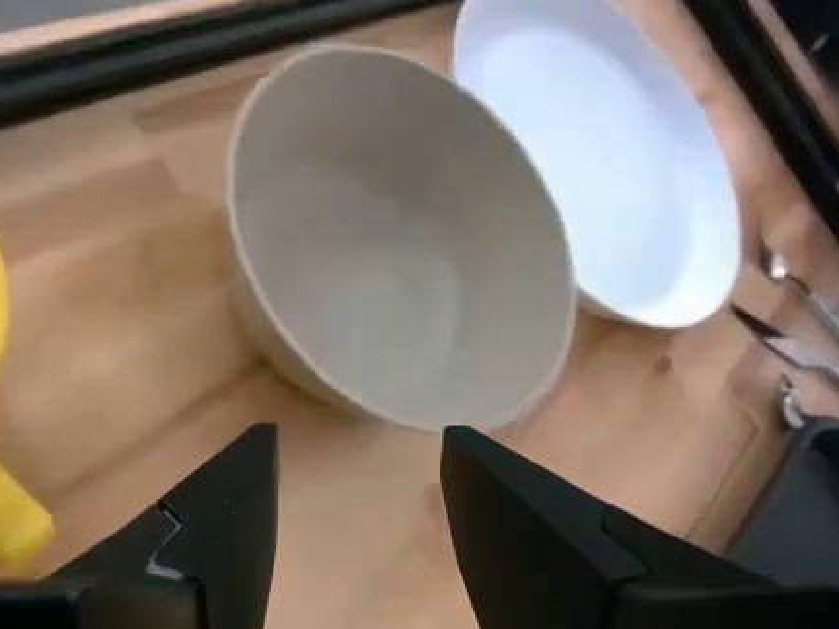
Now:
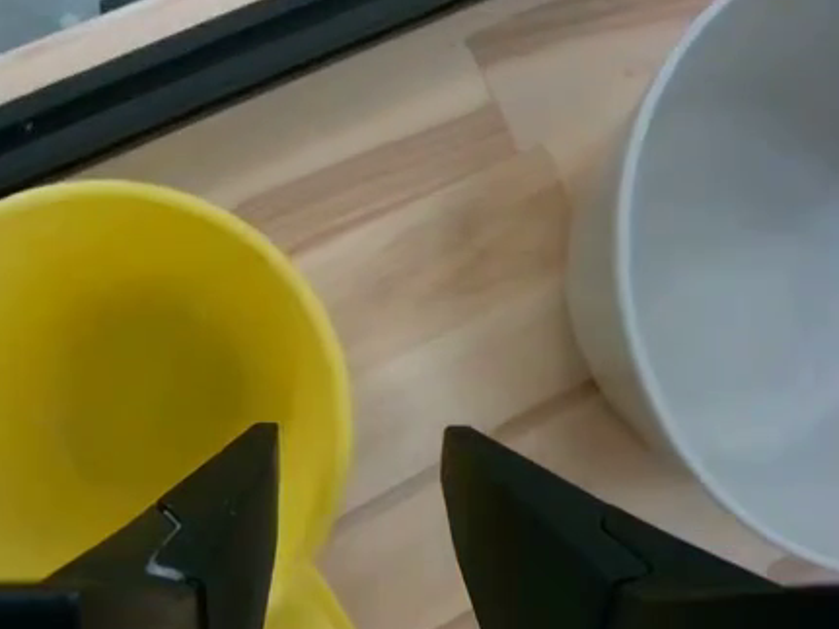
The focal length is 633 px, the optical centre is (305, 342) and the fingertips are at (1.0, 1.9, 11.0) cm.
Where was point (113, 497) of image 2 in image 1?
out of view
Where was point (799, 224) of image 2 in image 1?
[387, 241]
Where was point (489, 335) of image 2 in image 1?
[171, 333]
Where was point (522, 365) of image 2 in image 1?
[202, 354]
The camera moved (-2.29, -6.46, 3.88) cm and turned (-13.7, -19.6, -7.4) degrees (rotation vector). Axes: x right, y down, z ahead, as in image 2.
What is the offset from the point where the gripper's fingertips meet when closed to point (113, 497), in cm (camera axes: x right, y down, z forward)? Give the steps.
Match in image 1: out of view, so can't triangulate
Depth ≈ 18.6 cm
Right of the camera = (x − centre x) × depth ÷ focal length = (113 − 305) × 18.6 ÷ 633 = -5.6 cm
Down from the camera = (y − centre y) × depth ÷ focal length = (497 − 342) × 18.6 ÷ 633 = 4.6 cm
From the fingertips = (right, down, depth) − fingertips = (-5.6, 4.6, 18.6) − (1.0, 1.9, 11.0) = (-6.6, 2.7, 7.6) cm
Between the fingers? no
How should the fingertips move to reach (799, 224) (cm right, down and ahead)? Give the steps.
Match in image 1: (387, 241)
Lens distortion: small
Corrected for the turn = (387, 241) rotated by (13.7, 19.6, 7.4) degrees = (671, 82)
Shift in y = 82 − 224 = -142 px
Pixels from centre = 82 − 342 = -260 px
Depth = (focal length × move down − pixels from centre × move ahead) ÷ shift = (633 × (-6.46) − (-260) × 3.88) ÷ (-142) = (-4089.18 − (-1008.8)) ÷ (-142) = -3080.38 ÷ (-142) = 21.7 cm
Right of the camera ≈ 17.2 cm
Down from the camera ≈ -4.1 cm
From the fingertips = (right, down, depth) − fingertips = (17.2, -4.1, 21.7) − (1.0, 1.9, 11.0) = (16.2, -6.0, 10.7) cm
Between the fingers? no
